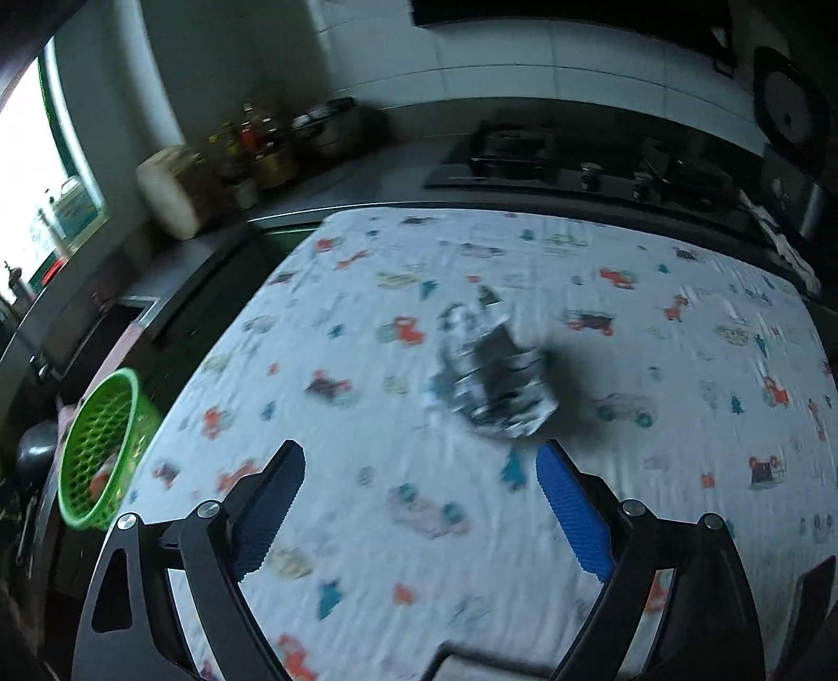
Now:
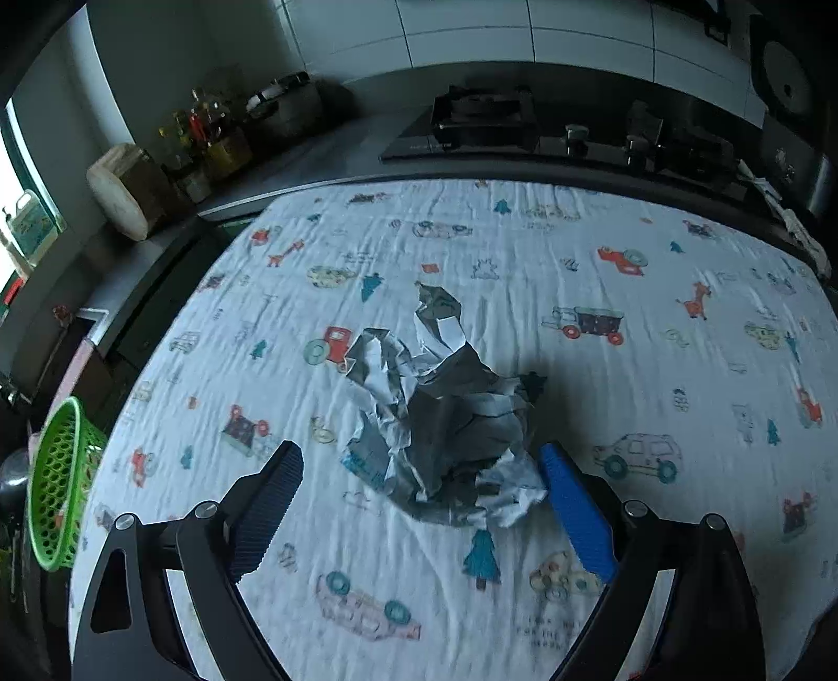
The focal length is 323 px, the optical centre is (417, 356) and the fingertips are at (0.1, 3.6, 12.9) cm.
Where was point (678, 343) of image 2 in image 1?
[656, 337]
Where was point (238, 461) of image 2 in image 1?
[321, 411]
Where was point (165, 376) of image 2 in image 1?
[241, 350]
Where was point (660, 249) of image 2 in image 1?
[649, 270]
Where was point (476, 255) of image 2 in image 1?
[507, 270]
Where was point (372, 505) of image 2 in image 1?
[435, 433]
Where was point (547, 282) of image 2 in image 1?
[559, 292]
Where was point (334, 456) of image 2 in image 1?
[406, 402]
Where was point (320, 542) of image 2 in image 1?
[393, 463]
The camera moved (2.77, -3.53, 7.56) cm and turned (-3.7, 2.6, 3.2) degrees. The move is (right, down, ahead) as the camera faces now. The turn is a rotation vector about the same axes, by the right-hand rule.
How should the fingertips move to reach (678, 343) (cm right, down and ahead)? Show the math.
Same point in image 1: (656, 337)
Lens distortion: large, but it mostly cancels out here
Corrected for the turn = (656, 337) rotated by (3.7, -2.6, -3.2) degrees = (634, 304)
Parallax in x = 634 - 678 = -44 px
Pixels from centre = 634 - 417 = 217 px
Depth = (focal length × move right - pixels from centre × move ahead) / parallax = (323 × 2.77 - 217 × 7.56) / (-44) = (894.71 - 1640.52) / (-44) = -745.81 / (-44) = 17.0 cm
Right of the camera ≈ 18.1 cm
Down from the camera ≈ -0.9 cm
Offset = (right, down, depth) - fingertips = (18.1, -0.9, 17.0) - (0.1, 3.6, 12.9) = (18.0, -4.5, 4.1) cm
Between the fingers? no
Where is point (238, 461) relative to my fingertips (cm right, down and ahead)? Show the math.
Same point in image 1: (321, 411)
Lens distortion: too large to triangulate
Depth by eye ≈ 17.7 cm
Right of the camera ≈ -11.6 cm
Down from the camera ≈ 6.8 cm
Offset = (right, down, depth) - fingertips = (-11.6, 6.8, 17.7) - (0.1, 3.6, 12.9) = (-11.7, 3.2, 4.8) cm
Between the fingers? no
